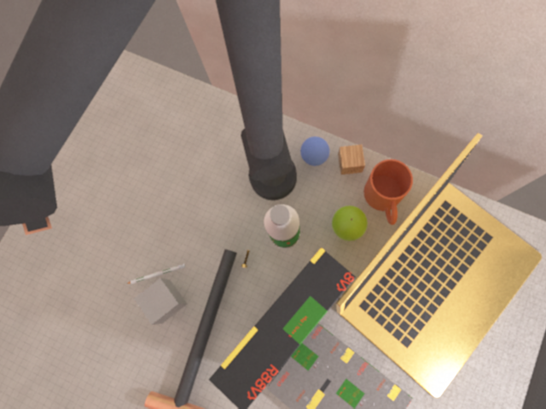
Query: How much distance separates the camera from the block at [351, 159], in mm?
Result: Roughly 791 mm from the viewpoint.
Query: Determine whether the bottle at [282, 226] or pixel [273, 12] is closer to the camera.
Result: Pixel [273, 12].
Query: Depth reading at the mug at [389, 185], in mm?
Result: Estimated at 813 mm.
